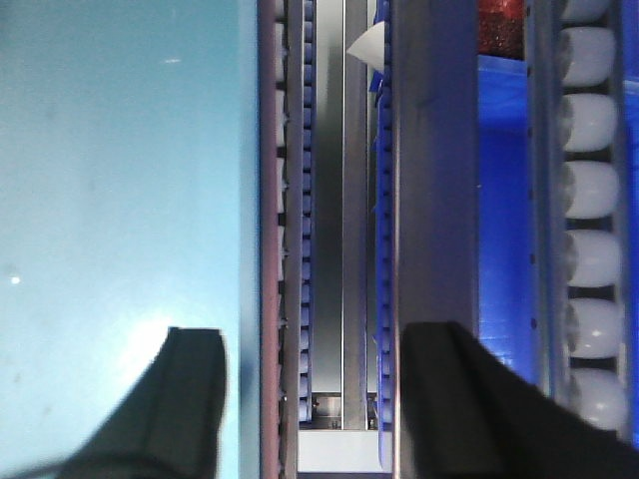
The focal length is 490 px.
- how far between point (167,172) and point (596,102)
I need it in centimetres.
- Around 21.4 cm.
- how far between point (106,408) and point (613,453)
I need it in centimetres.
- Around 24.0 cm.
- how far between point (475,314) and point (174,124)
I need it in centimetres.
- Around 16.7 cm.
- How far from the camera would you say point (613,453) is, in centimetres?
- Somewhere near 6.8 cm.
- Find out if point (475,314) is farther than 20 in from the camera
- no
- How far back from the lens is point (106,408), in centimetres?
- 24.8 cm from the camera.
